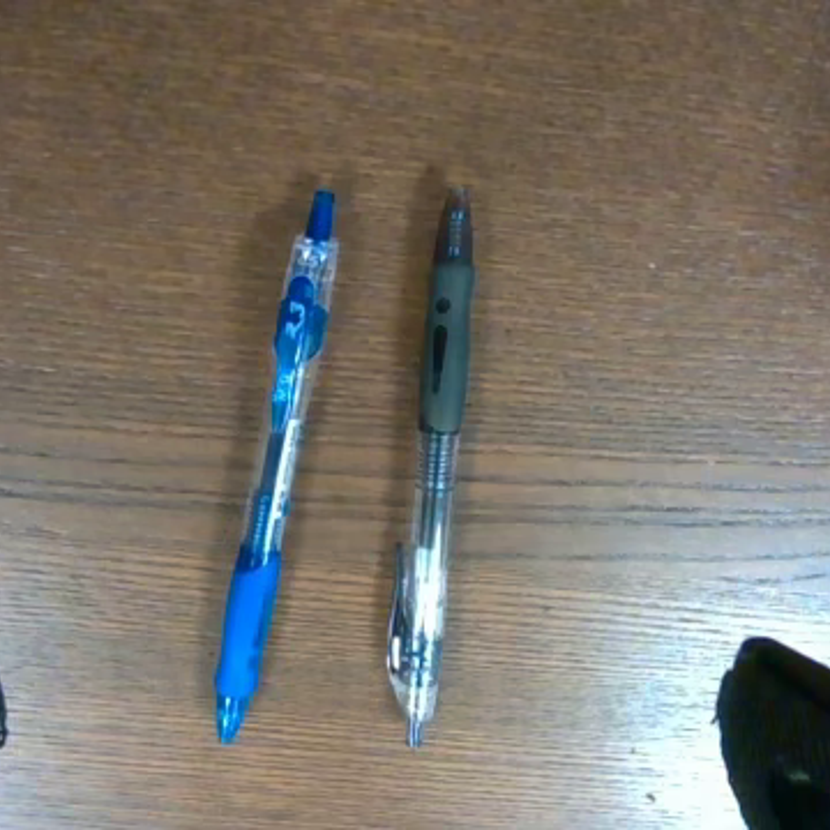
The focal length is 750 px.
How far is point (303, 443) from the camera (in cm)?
19.0
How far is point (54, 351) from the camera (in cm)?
18.3
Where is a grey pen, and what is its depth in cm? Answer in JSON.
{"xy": [423, 556], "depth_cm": 19.0}
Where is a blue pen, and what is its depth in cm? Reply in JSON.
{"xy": [314, 245], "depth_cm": 17.0}
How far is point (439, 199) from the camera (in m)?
0.179
